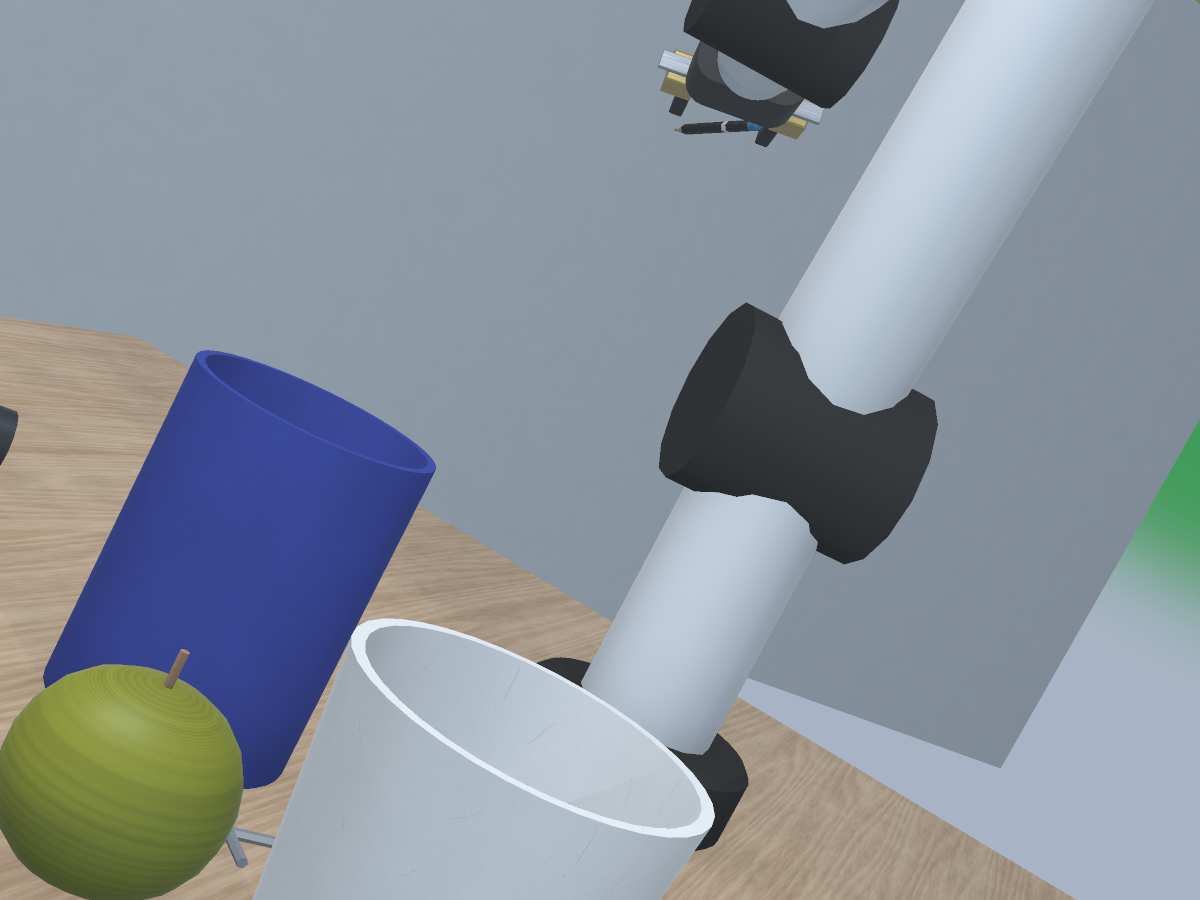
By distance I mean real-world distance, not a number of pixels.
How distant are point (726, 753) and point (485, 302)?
372.9 cm

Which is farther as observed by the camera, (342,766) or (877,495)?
(877,495)

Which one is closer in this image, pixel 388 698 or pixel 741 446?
pixel 388 698

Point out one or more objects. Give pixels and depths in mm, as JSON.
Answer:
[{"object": "mug", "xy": [249, 549], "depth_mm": 486}]

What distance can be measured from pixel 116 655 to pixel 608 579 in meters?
4.354

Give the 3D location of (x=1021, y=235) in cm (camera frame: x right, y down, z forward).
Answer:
(130.4, -66.4, 504.1)

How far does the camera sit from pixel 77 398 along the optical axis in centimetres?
86.2

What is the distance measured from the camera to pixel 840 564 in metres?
5.183

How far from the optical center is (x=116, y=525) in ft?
1.679

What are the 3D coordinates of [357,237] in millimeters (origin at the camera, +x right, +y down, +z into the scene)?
(-619, -542, 4157)

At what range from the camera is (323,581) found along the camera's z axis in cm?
49.7

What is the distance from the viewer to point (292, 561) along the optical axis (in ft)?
1.606

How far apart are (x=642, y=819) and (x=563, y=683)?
0.118 feet

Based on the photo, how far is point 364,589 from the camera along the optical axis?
51.5cm

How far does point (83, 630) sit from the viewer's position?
0.504m

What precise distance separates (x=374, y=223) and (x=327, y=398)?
3.678 m

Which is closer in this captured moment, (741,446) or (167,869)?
(167,869)

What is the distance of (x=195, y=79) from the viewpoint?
3861 millimetres
